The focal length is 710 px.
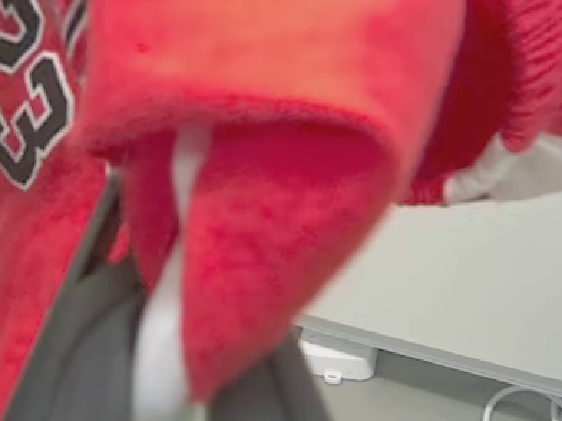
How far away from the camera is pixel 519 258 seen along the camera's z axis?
2.361 feet

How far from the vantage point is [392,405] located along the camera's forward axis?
863mm

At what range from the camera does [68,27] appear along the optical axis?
0.333ft

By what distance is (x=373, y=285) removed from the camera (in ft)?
2.699
